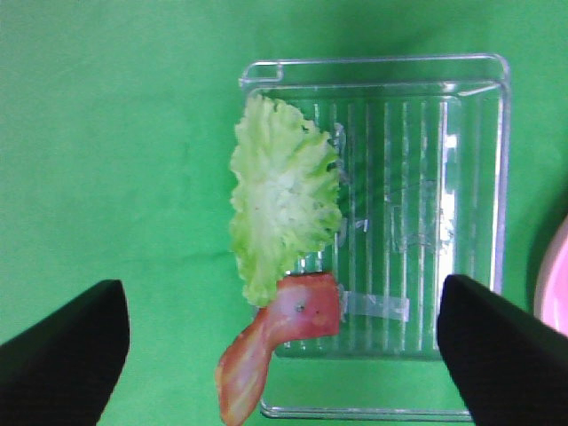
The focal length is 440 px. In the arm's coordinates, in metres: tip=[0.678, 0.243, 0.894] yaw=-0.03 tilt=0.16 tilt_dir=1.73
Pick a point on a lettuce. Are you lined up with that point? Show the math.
Lettuce: at (287, 217)
Where the gripper would land: (284, 195)
Offset right in the image ≈ 0.002 m
Offset up in the image ≈ -0.015 m
Image right, in the arm's axes = (cos(yaw), sin(yaw)) = (cos(-0.03), sin(-0.03)) = (1.000, -0.030)
Image up, in the arm's axes = (-sin(yaw), cos(yaw)) = (0.030, 1.000)
Move = offset right × image right + offset up × image up = 0.002 × (1.000, -0.030) + (-0.015) × (0.030, 1.000) = (0.002, -0.015) m
New position = tip + move = (0.678, 0.243) + (0.002, -0.015) = (0.680, 0.228) m
Distance to move = √(0.002² + (-0.015)²) = 0.015 m
Lined up (within 0.02 m)? 0.015 < 0.02, so yes
